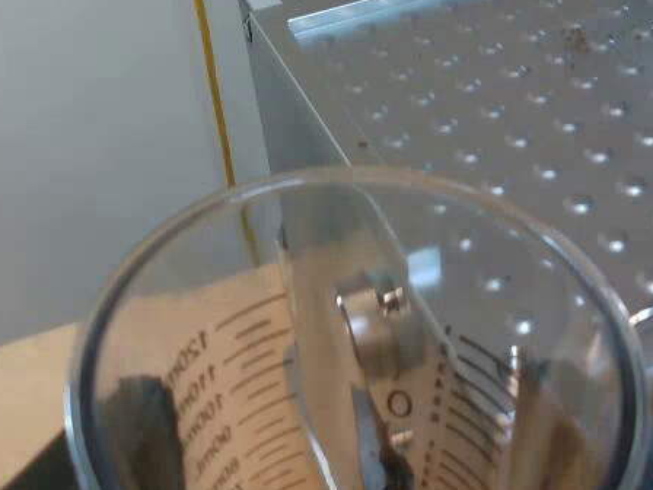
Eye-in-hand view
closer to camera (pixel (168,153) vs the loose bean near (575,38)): loose bean near (575,38)
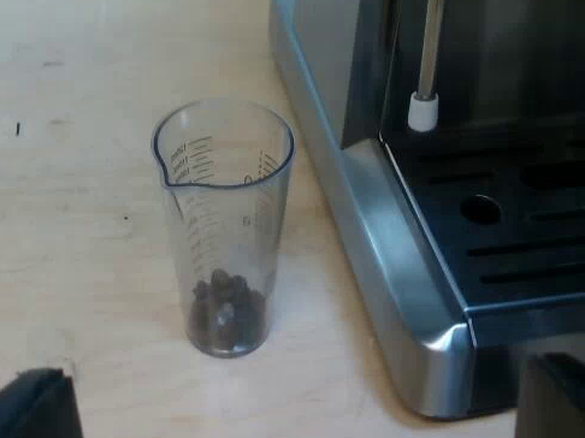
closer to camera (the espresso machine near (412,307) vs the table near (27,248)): espresso machine
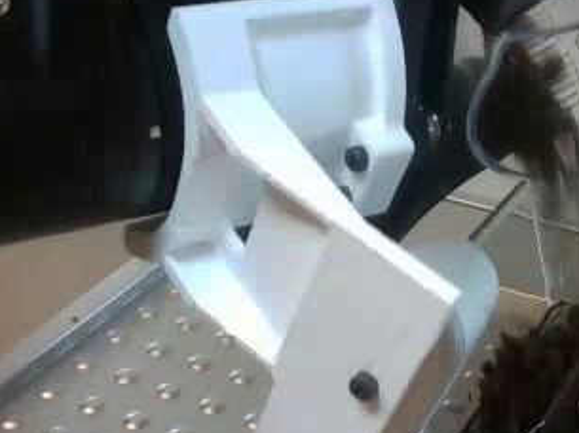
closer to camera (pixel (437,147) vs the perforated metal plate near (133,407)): pixel (437,147)
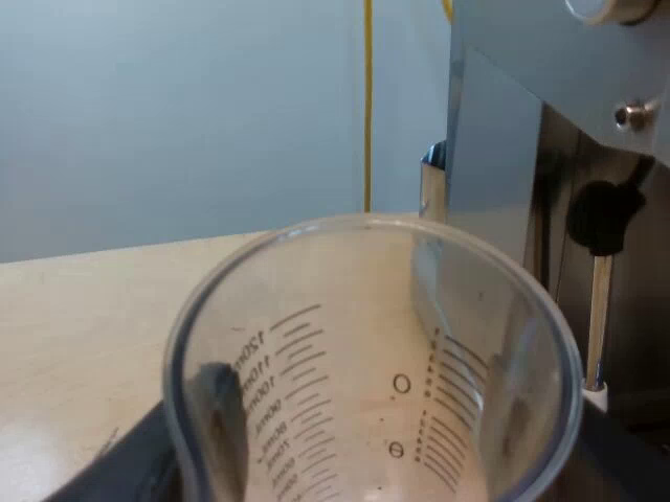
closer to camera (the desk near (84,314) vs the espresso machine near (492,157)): espresso machine
